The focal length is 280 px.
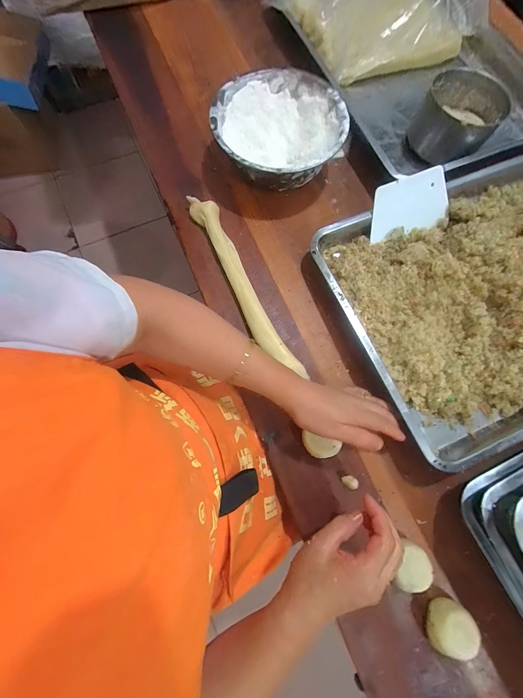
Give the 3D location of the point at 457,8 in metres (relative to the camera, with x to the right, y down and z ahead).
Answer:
(0.385, -0.666, 0.547)

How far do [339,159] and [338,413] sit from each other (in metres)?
0.498

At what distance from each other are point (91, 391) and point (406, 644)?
47.2cm

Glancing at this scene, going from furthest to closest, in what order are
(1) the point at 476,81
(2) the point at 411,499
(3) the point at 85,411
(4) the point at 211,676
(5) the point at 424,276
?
(1) the point at 476,81 → (5) the point at 424,276 → (2) the point at 411,499 → (4) the point at 211,676 → (3) the point at 85,411

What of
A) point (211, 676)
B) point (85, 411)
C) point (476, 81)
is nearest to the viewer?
point (85, 411)

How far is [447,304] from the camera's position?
41.8 centimetres

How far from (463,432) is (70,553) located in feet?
1.533

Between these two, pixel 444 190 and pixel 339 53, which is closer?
pixel 444 190

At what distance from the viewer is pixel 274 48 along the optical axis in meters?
0.759

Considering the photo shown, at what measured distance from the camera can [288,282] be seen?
0.475 meters

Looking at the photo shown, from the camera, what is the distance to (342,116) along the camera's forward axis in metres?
0.469

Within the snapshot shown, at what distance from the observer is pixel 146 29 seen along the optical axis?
70.2cm

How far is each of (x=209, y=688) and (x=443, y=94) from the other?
914 millimetres

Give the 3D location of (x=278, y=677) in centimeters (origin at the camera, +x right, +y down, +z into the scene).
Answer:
(1.6, 30.7, 26.1)

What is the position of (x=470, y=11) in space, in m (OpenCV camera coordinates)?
(0.415, -0.672, 0.556)

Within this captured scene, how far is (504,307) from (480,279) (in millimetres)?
51

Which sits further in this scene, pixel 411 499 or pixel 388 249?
pixel 388 249

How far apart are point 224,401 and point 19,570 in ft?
0.994

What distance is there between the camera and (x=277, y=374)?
33.9 centimetres

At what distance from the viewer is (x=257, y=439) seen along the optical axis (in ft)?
1.349

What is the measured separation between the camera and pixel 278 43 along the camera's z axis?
29.54 inches

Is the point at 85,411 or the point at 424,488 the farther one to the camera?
the point at 424,488

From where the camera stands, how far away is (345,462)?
398mm
